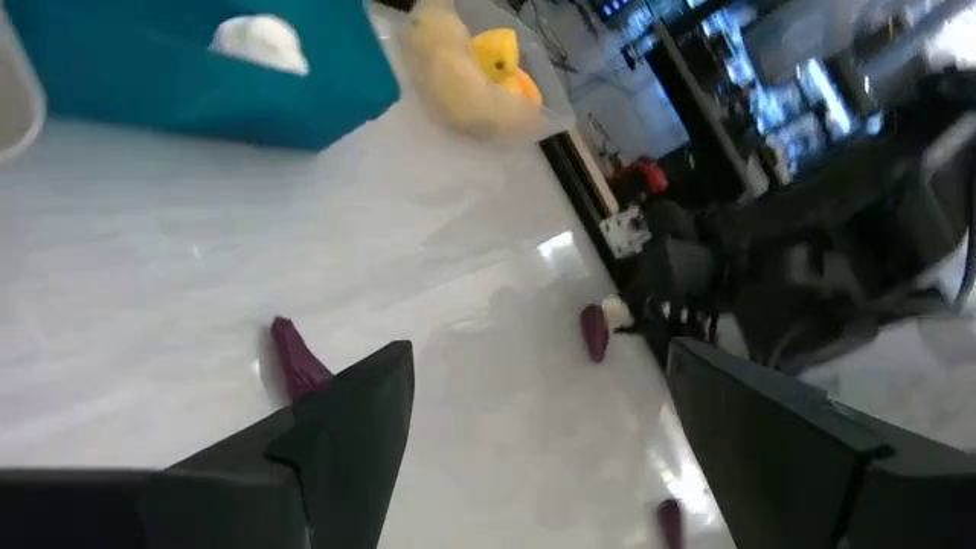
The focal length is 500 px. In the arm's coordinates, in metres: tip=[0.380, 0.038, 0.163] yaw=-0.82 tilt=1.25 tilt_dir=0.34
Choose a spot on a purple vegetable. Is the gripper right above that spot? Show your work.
Purple vegetable: pixel (307, 372)
Where the gripper would land: (196, 505)
Offset right in the picture ≈ 0.022 m
Offset up in the picture ≈ 0.062 m
Picture right, in the arm's axes = (cos(yaw), sin(yaw)) = (cos(-0.82), sin(-0.82)) = (0.682, -0.731)
Picture up, in the arm's axes = (-sin(yaw), cos(yaw)) = (0.731, 0.682)
Move = offset right × picture right + offset up × picture up = 0.022 × (0.682, -0.731) + 0.062 × (0.731, 0.682) = (0.060, 0.026) m
New position = tip + move = (0.380, 0.038) + (0.060, 0.026) = (0.440, 0.064) m
Length of the move = √(0.060² + 0.026²) = 0.065 m
Lined up (within 0.02 m)? 0.065 ≥ 0.02, so no
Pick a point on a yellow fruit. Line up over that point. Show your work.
Yellow fruit: pixel (496, 43)
Where the gripper would land: (196, 505)
Offset right in the picture ≈ 0.077 m
Offset up in the picture ≈ 0.401 m
Picture right, in the arm's axes = (cos(yaw), sin(yaw)) = (cos(-0.82), sin(-0.82)) = (0.682, -0.731)
Picture up, in the arm's axes = (-sin(yaw), cos(yaw)) = (0.731, 0.682)
Move = offset right × picture right + offset up × picture up = 0.077 × (0.682, -0.731) + 0.401 × (0.731, 0.682) = (0.346, 0.217) m
New position = tip + move = (0.380, 0.038) + (0.346, 0.217) = (0.726, 0.255) m
Length of the move = √(0.346² + 0.217²) = 0.408 m
Lined up before the move (within 0.02 m)? 0.408 ≥ 0.02, so no
